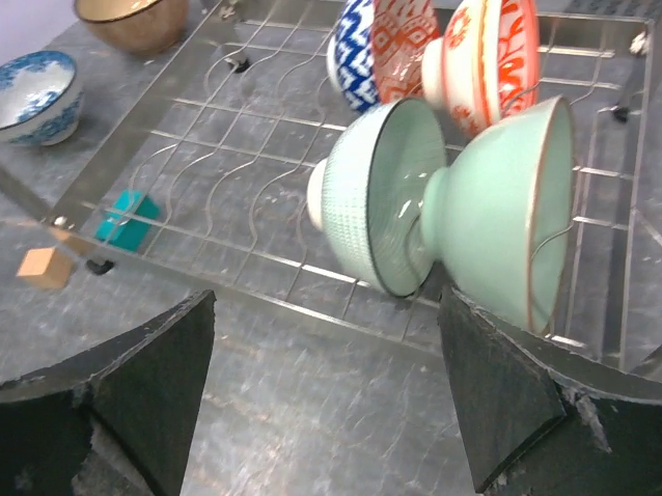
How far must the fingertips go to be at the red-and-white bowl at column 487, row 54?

186 millimetres.

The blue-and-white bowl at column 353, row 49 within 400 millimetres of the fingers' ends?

Yes.

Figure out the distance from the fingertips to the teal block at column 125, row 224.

279 millimetres.

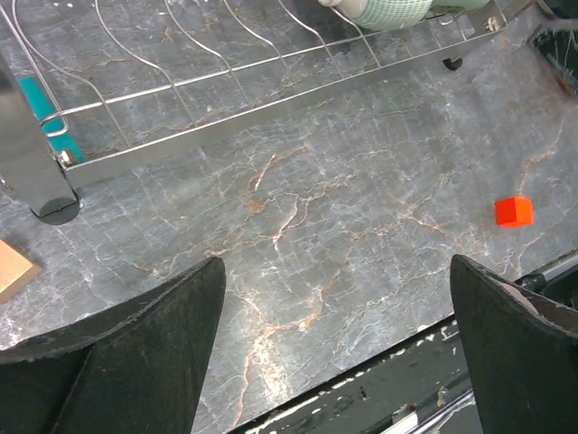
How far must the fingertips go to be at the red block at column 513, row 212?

294 millimetres.

